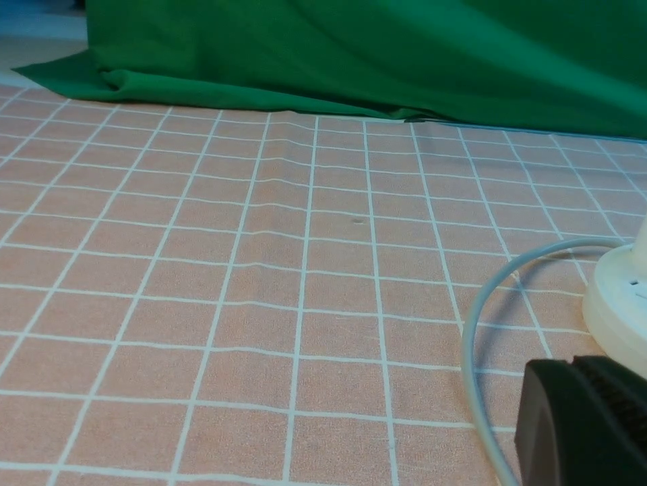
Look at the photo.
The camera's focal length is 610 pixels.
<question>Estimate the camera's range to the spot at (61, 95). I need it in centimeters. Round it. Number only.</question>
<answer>62</answer>
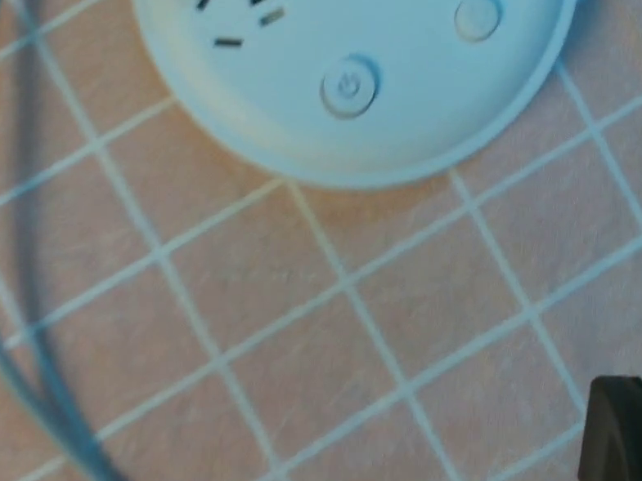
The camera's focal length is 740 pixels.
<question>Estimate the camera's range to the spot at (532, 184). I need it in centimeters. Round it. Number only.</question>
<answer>24</answer>
